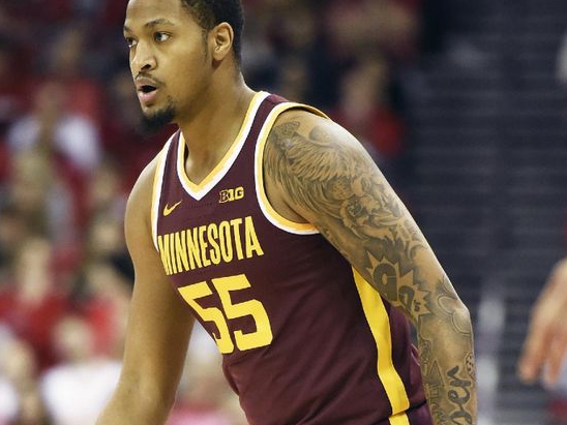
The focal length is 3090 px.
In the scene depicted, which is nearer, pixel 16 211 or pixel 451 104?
pixel 16 211

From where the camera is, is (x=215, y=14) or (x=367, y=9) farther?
(x=367, y=9)

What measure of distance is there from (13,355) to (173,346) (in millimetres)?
9421

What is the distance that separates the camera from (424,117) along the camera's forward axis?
2523 centimetres

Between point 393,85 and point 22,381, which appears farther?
point 393,85

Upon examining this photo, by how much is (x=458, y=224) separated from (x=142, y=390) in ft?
48.7

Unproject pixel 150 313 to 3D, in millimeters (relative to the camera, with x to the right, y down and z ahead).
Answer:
(-375, 286, 8721)

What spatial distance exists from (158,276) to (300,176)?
126cm

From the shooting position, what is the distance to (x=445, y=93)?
25496 millimetres

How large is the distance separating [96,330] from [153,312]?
10175mm

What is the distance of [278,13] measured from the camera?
2443cm

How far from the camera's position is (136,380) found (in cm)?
878

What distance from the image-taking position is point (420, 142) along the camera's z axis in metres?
24.9

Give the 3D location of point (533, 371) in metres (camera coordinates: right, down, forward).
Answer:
(0.48, 0.30, 5.92)

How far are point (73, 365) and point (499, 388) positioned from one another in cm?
385

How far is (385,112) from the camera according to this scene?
23.2 metres

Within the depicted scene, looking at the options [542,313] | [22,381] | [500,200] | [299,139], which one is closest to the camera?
[542,313]

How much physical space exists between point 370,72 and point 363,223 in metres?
15.8

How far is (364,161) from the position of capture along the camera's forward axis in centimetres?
745

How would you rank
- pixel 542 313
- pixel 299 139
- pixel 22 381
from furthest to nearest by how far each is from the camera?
1. pixel 22 381
2. pixel 299 139
3. pixel 542 313

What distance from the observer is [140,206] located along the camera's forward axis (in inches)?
337

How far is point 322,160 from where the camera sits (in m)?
7.42

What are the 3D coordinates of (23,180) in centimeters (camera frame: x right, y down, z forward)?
(-174, -21, 2062)
